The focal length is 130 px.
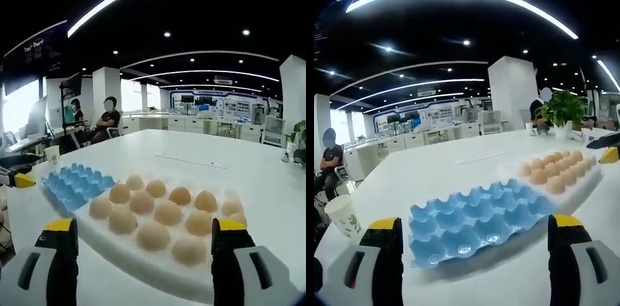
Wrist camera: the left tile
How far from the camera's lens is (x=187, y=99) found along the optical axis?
5723mm

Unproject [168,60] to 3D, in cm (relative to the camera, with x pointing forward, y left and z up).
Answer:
(429.4, -65.7, 358.3)

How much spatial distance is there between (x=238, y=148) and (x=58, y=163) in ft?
2.996

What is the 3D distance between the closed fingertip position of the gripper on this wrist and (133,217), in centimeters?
7.2

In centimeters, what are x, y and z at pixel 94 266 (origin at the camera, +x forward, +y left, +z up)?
(12.9, 8.1, -16.4)

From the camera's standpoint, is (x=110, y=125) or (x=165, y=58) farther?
(x=165, y=58)

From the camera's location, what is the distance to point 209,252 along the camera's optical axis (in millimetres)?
123

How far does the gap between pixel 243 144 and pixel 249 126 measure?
6.366 feet

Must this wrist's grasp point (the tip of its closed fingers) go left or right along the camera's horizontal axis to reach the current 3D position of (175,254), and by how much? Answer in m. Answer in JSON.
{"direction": "right", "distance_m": 0.027}

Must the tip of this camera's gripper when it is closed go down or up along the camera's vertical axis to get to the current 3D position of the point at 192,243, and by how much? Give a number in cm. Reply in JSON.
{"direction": "down", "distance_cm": 4.9}

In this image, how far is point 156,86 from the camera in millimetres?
6677

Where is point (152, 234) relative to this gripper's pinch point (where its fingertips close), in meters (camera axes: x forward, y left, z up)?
(0.026, 0.002, -0.045)

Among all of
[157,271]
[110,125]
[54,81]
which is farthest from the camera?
[54,81]

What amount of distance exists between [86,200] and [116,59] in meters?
4.970

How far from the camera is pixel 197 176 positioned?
394 mm

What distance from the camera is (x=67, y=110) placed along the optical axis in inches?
61.44

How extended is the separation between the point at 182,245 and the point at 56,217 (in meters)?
0.260

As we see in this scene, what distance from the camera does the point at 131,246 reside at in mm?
145

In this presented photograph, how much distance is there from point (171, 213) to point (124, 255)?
0.095 metres

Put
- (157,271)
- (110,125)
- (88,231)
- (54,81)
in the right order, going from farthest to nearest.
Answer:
(54,81) → (110,125) → (88,231) → (157,271)

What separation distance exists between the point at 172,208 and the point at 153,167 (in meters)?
0.276

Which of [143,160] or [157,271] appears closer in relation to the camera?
[157,271]

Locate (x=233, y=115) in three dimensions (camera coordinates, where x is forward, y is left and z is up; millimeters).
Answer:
(2781, -1972, 919)

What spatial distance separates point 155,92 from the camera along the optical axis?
666.8cm

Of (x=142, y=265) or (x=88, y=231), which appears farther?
(x=88, y=231)

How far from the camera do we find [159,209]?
0.202 meters

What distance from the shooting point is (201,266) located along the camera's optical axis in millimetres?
108
